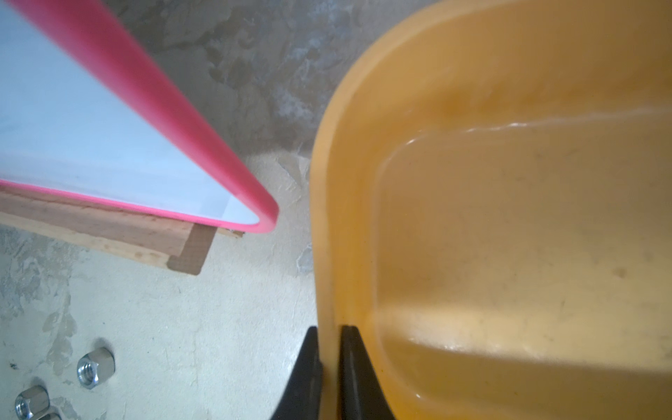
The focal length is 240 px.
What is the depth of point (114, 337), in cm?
20.1
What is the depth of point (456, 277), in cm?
11.6
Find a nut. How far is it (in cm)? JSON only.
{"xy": [96, 363], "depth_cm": 20.5}
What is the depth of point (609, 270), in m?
0.100
